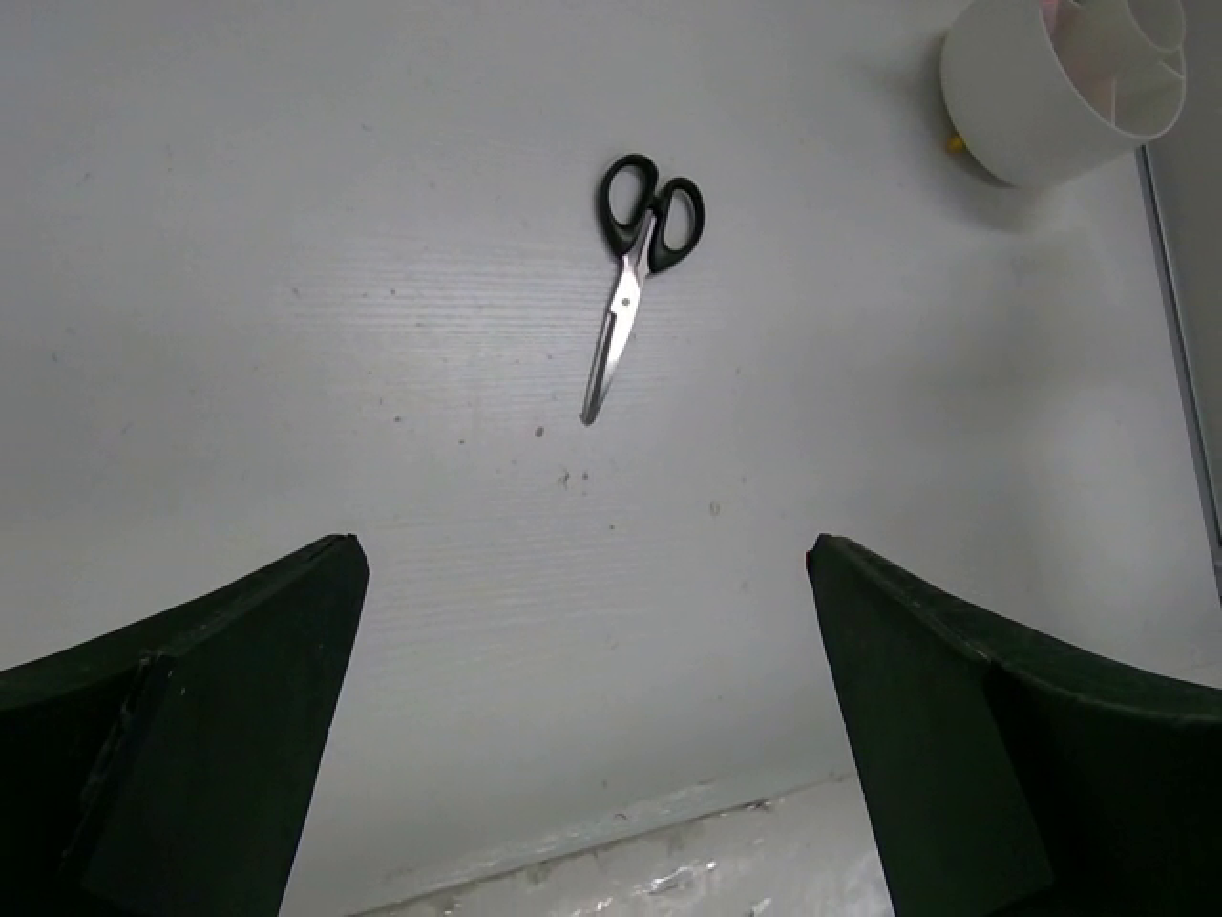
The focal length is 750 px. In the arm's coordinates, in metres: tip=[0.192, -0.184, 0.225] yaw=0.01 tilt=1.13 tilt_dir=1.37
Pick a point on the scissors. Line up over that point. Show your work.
Scissors: at (634, 237)
Where the gripper would land: (413, 587)
Error right in the picture ≈ 0.108 m
Error up in the picture ≈ 0.192 m
Picture right, in the arm's axes = (cos(yaw), sin(yaw)) = (cos(0.01), sin(0.01)) = (1.000, 0.010)
Picture up, in the arm's axes = (-sin(yaw), cos(yaw)) = (-0.010, 1.000)
Move = error right · picture right + error up · picture up = 0.108 · (1.000, 0.010) + 0.192 · (-0.010, 1.000) = (0.106, 0.193) m
Goal = tip + move = (0.192, -0.184) + (0.106, 0.193) = (0.298, 0.009) m
Length of the move = √(0.106² + 0.193²) = 0.220 m
Already lined up (within 0.02 m)? 0.220 ≥ 0.02, so no
